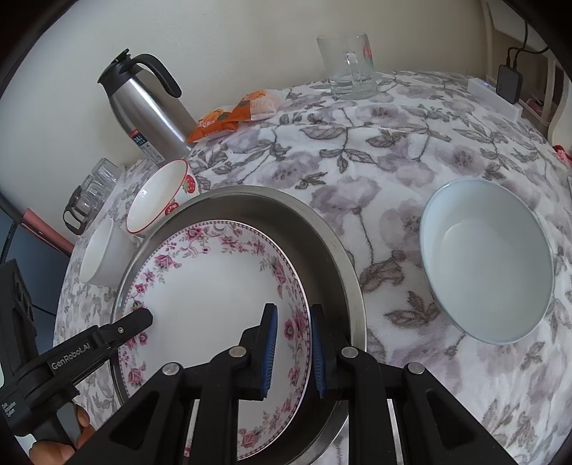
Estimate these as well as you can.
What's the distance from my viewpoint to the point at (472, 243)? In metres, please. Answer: I'd say 0.123 metres.
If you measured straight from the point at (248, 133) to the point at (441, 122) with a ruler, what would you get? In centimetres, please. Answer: About 28.1 centimetres apart.
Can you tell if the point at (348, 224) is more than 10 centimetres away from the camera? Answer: yes
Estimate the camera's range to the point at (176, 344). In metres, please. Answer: The camera is 0.163 metres from the point at (176, 344).
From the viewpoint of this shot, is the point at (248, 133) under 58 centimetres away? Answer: yes
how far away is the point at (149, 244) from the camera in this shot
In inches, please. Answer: Around 7.5 inches.
